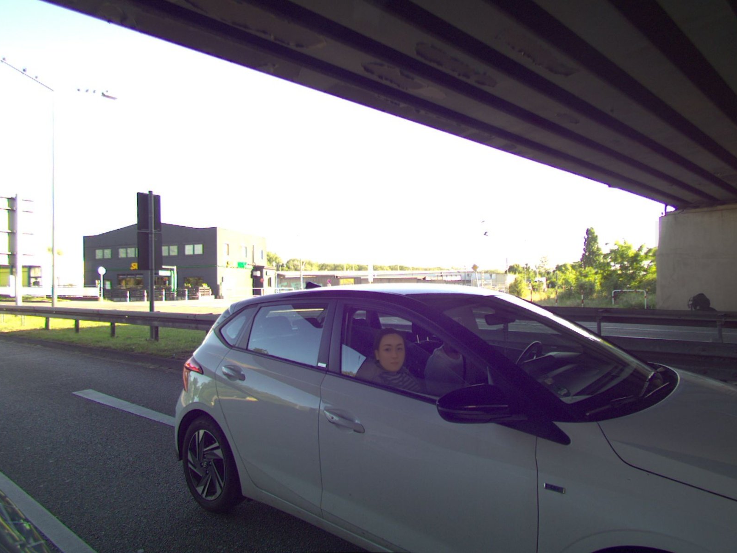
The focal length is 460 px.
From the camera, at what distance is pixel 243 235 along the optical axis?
5251cm

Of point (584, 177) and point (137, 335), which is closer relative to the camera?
point (137, 335)

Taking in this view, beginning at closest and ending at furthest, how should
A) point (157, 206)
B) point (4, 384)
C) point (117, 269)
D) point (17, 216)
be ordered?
point (4, 384) → point (157, 206) → point (17, 216) → point (117, 269)

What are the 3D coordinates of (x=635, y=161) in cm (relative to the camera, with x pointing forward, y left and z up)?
(1549, -893, 376)

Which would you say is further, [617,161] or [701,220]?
[701,220]

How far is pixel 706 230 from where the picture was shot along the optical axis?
20.6 meters

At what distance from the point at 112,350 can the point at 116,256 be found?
157 ft

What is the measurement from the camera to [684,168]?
1505 cm

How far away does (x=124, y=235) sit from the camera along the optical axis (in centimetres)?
5120

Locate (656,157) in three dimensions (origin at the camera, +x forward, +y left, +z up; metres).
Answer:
(13.59, -8.43, 3.40)

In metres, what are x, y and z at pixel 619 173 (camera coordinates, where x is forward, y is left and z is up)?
(17.15, -9.30, 3.73)

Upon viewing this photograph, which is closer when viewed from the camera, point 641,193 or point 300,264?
point 641,193

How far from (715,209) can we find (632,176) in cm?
791

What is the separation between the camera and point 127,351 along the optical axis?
926 centimetres

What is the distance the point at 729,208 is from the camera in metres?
20.1

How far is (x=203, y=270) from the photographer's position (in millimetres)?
47772

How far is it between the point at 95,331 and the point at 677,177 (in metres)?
19.7

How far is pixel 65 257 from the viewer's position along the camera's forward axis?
65.4 meters

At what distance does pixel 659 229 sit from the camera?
22010 mm

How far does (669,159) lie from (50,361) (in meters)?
16.9

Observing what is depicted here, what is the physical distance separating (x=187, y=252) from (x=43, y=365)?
42.4 meters

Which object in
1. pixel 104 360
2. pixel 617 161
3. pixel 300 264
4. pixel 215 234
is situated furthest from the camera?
pixel 300 264

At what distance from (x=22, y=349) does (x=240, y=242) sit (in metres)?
41.6
